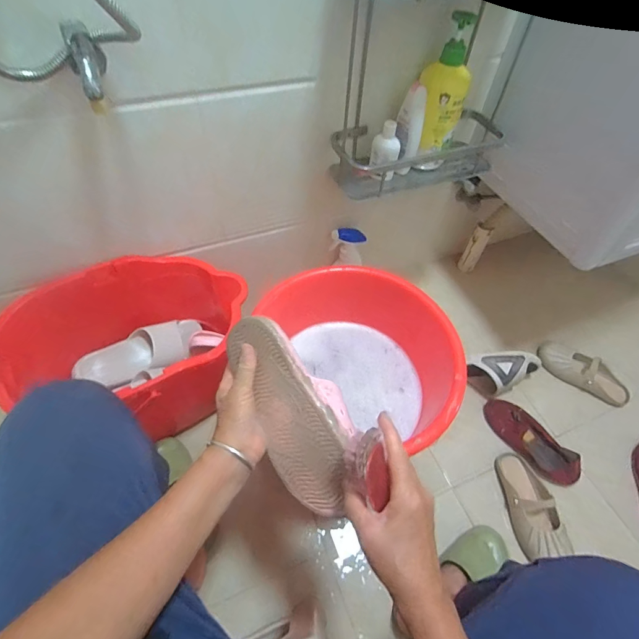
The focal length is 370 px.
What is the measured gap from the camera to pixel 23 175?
672 millimetres

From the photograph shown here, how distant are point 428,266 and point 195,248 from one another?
71.5 cm

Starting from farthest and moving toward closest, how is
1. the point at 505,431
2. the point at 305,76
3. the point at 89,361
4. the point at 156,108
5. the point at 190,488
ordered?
the point at 505,431, the point at 89,361, the point at 305,76, the point at 156,108, the point at 190,488

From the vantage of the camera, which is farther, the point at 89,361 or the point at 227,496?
the point at 89,361

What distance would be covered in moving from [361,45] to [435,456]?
0.83 m

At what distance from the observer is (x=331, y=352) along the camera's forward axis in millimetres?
768

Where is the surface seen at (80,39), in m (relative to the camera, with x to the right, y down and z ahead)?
(-0.285, -0.332, 0.438)

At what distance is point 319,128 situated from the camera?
2.311 ft

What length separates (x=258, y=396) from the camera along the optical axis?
42.4cm

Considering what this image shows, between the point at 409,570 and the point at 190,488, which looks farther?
the point at 190,488

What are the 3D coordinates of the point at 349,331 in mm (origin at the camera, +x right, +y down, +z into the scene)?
(65, 27, 809)

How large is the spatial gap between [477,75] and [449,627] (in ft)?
3.01

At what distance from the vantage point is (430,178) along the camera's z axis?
766 mm

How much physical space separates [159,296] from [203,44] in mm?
492

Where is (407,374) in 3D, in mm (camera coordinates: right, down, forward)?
(176, 110, 747)

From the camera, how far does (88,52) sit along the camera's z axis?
453 mm

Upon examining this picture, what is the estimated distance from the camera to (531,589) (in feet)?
1.29

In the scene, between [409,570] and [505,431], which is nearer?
[409,570]

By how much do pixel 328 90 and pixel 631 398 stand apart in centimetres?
102.6

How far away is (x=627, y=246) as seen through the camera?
0.71 meters

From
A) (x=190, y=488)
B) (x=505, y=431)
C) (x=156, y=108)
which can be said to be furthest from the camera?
(x=505, y=431)

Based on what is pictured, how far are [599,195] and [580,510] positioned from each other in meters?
0.64

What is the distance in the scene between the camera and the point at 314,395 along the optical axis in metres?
0.39
